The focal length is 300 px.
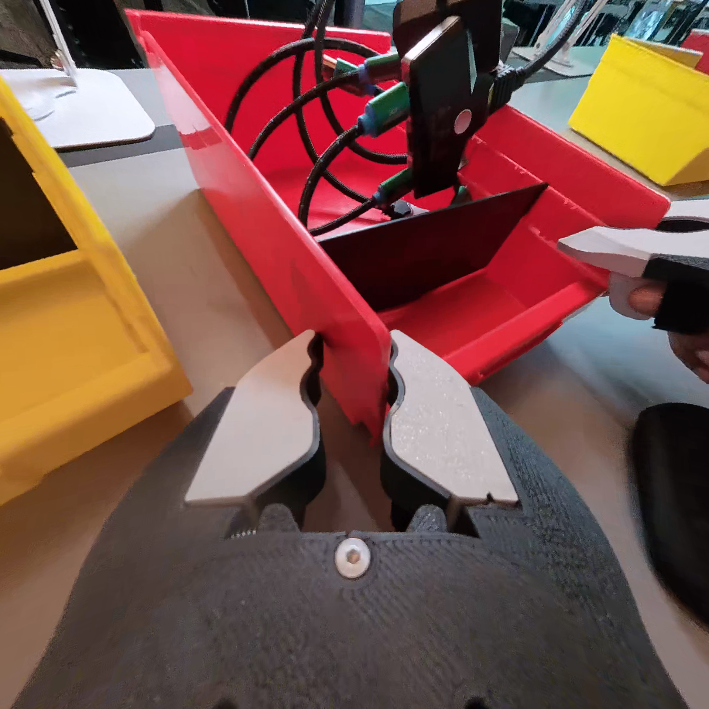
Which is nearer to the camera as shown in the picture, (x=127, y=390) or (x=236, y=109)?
(x=127, y=390)

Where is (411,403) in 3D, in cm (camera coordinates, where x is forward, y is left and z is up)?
(8.7, -1.7, -1.4)

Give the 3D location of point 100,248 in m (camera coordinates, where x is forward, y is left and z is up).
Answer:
(0.090, 0.077, 0.032)

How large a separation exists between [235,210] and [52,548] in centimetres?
18.6

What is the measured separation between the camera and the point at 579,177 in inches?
7.83

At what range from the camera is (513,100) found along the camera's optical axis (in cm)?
52.7

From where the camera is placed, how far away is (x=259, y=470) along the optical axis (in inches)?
2.68

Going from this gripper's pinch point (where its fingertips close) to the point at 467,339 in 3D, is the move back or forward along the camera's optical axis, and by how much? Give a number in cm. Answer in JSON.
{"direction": "forward", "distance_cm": 8.0}

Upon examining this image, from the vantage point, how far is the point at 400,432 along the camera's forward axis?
78 millimetres

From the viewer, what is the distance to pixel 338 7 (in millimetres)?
506

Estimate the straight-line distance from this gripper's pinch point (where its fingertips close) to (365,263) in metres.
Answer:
0.048

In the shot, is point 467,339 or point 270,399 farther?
point 467,339

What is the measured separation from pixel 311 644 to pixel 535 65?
1.004 feet

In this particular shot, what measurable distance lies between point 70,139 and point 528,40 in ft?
14.167

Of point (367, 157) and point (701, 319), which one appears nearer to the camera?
point (701, 319)

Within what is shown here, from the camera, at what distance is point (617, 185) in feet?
0.610

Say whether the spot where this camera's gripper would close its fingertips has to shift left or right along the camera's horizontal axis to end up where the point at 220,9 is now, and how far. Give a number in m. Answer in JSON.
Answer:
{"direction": "left", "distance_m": 0.705}

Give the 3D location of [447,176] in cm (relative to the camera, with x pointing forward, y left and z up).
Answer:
(22.2, -6.9, 13.3)

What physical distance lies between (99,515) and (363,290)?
0.174 meters

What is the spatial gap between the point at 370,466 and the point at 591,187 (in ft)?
0.751

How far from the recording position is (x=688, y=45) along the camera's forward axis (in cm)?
79.2

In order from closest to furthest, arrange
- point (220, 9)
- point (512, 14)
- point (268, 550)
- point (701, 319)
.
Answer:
point (268, 550)
point (701, 319)
point (220, 9)
point (512, 14)

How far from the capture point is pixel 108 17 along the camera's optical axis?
4.278ft

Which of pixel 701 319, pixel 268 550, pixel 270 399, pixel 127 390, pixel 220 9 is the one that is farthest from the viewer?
pixel 220 9

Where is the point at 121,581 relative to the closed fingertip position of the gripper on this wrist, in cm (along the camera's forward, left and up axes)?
(-9.4, 3.9, -4.7)

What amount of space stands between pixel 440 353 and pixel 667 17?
623.1cm

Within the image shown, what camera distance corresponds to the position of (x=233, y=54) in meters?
0.219
